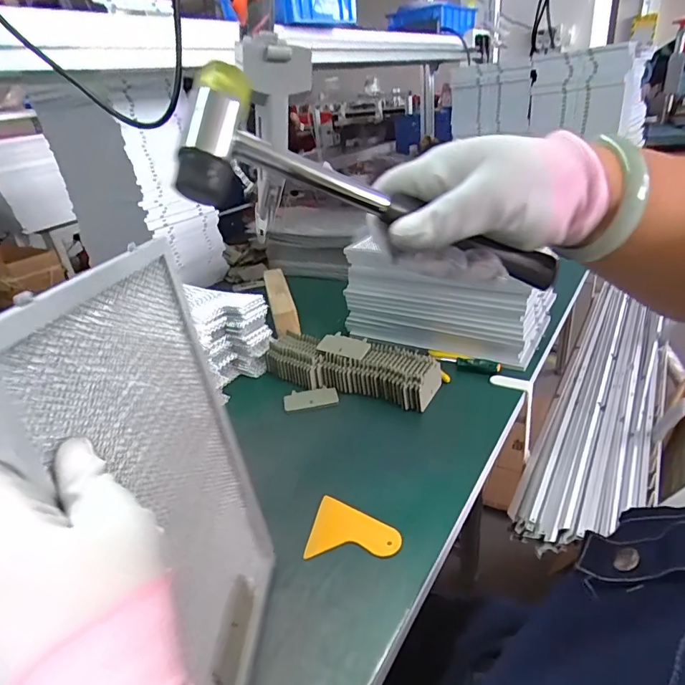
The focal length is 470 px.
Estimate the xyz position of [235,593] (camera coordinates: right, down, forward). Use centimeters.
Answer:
(-9.1, 21.2, 39.4)

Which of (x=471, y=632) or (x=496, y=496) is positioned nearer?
(x=471, y=632)

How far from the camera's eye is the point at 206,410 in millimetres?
403

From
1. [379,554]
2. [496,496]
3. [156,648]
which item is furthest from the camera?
[496,496]

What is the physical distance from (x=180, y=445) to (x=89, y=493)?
18.7 centimetres

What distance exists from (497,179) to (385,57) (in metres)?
1.387

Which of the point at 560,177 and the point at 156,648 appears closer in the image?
the point at 156,648

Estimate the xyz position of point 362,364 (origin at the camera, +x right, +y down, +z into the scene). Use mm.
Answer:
(31, 35, 738)

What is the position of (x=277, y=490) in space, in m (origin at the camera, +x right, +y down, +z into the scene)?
(-0.074, 0.168, 0.530)

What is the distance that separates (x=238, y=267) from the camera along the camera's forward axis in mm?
1294

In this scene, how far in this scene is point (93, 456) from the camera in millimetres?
227

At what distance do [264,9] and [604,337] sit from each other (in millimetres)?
912

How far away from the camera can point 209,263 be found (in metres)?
1.262

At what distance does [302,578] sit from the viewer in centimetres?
47.4

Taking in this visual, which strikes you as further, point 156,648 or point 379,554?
point 379,554

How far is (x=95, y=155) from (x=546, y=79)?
3.537ft

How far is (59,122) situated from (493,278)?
3.968 ft

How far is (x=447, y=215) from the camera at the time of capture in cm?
23.4

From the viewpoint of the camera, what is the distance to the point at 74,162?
114.8 cm

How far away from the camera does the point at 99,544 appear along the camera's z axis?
191 millimetres

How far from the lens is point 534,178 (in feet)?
0.740

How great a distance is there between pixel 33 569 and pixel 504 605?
1.717 ft

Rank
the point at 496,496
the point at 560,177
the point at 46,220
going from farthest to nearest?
the point at 46,220 → the point at 496,496 → the point at 560,177
